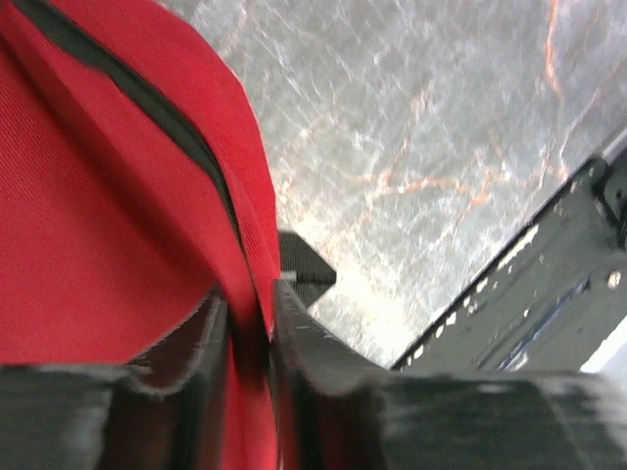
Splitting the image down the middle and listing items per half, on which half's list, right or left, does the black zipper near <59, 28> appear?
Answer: Left
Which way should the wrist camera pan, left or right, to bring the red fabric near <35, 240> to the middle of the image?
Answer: Left
